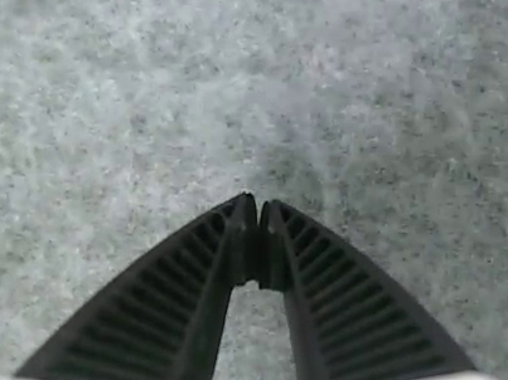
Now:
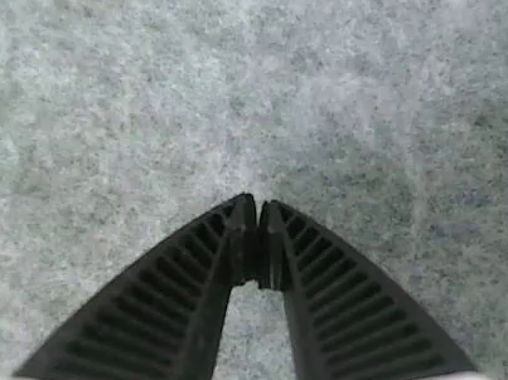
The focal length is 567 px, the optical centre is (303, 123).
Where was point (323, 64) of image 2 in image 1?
[218, 69]
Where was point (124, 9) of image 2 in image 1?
[13, 45]
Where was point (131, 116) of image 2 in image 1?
[35, 150]
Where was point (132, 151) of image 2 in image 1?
[40, 184]
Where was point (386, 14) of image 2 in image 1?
[273, 9]
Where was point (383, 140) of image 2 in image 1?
[285, 134]
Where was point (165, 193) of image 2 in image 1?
[79, 220]
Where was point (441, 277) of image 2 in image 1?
hidden
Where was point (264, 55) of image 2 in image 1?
[158, 69]
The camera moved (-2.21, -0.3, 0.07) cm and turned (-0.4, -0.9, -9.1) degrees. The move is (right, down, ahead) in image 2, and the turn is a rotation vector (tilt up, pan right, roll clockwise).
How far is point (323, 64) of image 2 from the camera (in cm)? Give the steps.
Same point in image 1: (218, 69)
Lens distortion: small
Corrected for the turn = (218, 69) rotated by (0.4, 0.9, 9.1) degrees = (237, 53)
Disparity in x = 237 - 323 = -86 px
Pixels from centre = 237 - 303 = -66 px
Depth = (focal length · move right - pixels from centre · move ahead) / disparity = (567 · (-2.21) - (-66) · 0.07) / (-86) = (-1253.07 - (-4.62)) / (-86) = -1248.45 / (-86) = 14.5 cm
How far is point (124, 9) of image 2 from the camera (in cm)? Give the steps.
Same point in image 1: (13, 45)
Lens distortion: small
Corrected for the turn = (13, 45) rotated by (0.4, 0.9, 9.1) degrees = (40, -2)
Disparity in x = 40 - 124 = -84 px
Pixels from centre = 40 - 303 = -263 px
Depth = (focal length · move right - pixels from centre · move ahead) / disparity = (567 · (-2.21) - (-263) · 0.07) / (-84) = (-1253.07 - (-18.41)) / (-84) = -1234.66 / (-84) = 14.7 cm
